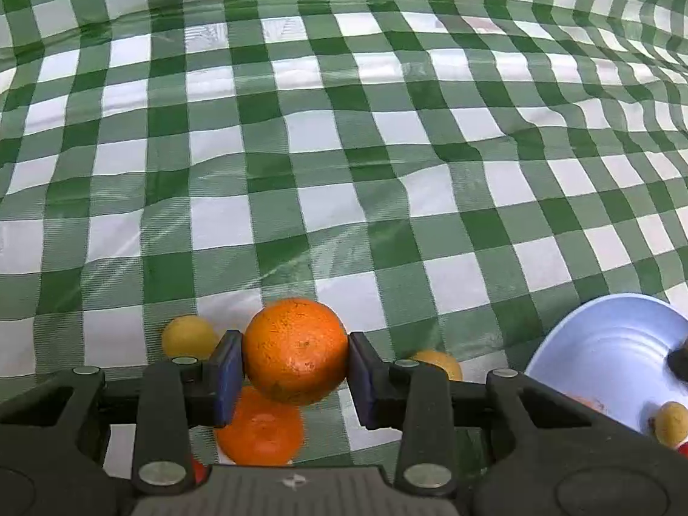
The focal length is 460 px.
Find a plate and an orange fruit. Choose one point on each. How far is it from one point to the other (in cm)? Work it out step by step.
Plate: at (608, 349), depth ≈ 20.7 cm
Orange fruit: at (295, 343), depth ≈ 13.4 cm
Gap in the image plane ≈ 17.5 cm
Depth gap = 20.7 - 13.4 = 7.3 cm
Total distance = √(gap in the image plane² + depth gap²) = √(17.5² + 7.3²) = 19.0 cm
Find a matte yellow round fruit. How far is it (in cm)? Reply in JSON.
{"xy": [190, 336], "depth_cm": 20.0}
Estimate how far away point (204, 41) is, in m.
0.307
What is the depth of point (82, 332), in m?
0.200
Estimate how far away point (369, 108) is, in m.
0.287
